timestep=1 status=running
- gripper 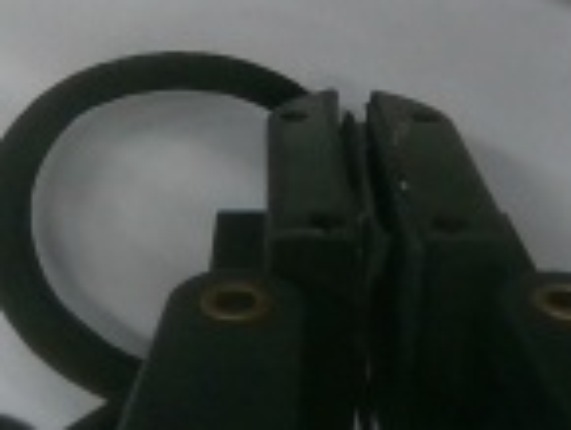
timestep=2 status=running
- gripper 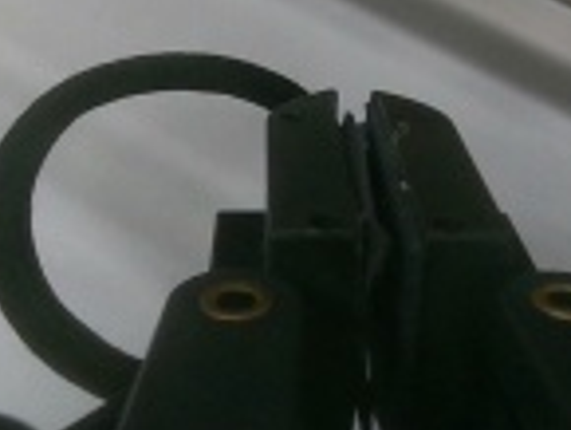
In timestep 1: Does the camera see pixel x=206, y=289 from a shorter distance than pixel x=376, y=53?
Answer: Yes.
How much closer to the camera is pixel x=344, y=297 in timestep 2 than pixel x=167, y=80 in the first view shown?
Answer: 4.3 centimeters.
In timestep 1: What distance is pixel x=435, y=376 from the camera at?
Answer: 8.1 centimeters.
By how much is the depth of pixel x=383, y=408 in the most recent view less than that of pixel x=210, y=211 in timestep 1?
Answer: 3.4 centimeters.
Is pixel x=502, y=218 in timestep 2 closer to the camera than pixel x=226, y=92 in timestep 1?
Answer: Yes.
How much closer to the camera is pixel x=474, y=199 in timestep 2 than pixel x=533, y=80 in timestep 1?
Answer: 4.3 centimeters.
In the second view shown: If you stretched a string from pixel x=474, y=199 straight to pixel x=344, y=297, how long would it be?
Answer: 1.6 centimeters.
